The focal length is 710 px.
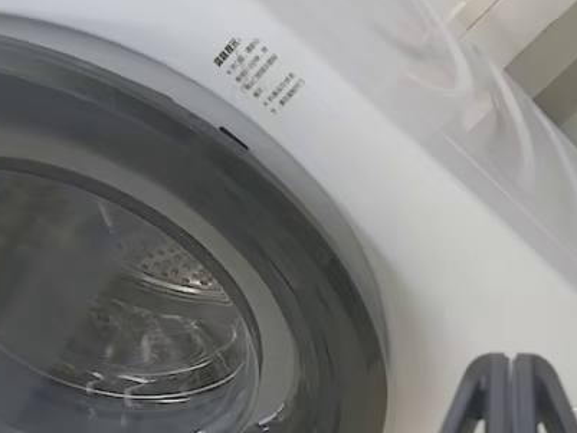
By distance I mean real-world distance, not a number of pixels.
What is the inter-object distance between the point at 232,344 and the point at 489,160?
25.0 cm

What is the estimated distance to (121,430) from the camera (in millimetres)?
651

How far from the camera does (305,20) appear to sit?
436mm

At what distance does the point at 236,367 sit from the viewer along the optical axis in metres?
0.587

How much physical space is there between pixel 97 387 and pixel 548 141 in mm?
480

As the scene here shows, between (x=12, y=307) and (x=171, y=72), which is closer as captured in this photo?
(x=171, y=72)

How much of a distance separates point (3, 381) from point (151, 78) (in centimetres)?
35.0

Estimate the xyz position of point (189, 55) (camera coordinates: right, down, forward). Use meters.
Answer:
(-0.053, -0.091, 0.436)

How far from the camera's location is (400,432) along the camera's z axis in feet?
1.856

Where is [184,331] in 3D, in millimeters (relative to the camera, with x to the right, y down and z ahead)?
(-80, 94, 607)

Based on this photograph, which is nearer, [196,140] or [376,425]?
[196,140]

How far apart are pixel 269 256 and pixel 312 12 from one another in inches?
6.04

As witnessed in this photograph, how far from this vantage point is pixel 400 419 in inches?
21.92

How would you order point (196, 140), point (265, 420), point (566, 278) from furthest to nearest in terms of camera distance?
point (265, 420) > point (566, 278) > point (196, 140)

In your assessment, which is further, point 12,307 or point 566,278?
point 12,307

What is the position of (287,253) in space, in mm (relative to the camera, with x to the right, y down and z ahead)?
(0, 23, 439)

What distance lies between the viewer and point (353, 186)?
0.459m

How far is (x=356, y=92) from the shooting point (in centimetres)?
42.8

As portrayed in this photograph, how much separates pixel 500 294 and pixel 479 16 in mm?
766

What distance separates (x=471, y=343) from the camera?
0.505m

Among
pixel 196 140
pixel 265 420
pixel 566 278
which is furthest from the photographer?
pixel 265 420

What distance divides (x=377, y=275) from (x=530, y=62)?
78.9 cm

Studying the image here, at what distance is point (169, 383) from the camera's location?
63.5 centimetres
